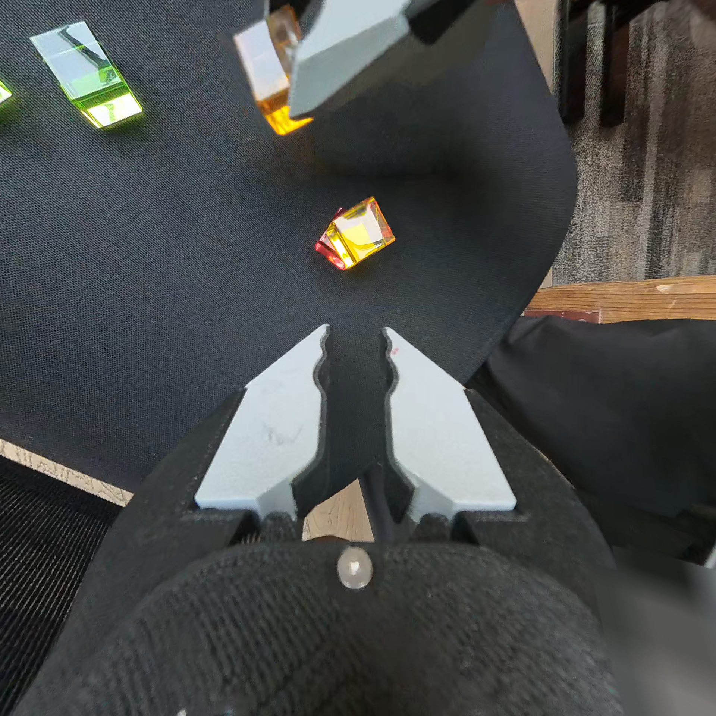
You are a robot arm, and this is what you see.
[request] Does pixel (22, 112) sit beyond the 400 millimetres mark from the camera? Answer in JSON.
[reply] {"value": false}
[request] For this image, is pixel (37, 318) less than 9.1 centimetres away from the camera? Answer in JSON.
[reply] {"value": false}
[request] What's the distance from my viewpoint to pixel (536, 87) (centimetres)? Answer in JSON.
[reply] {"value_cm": 22.6}
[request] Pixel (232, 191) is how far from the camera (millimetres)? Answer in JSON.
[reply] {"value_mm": 176}
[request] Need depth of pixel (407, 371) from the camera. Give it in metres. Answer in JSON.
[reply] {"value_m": 0.102}
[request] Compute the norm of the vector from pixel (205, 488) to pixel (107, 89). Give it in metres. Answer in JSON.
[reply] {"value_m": 0.180}
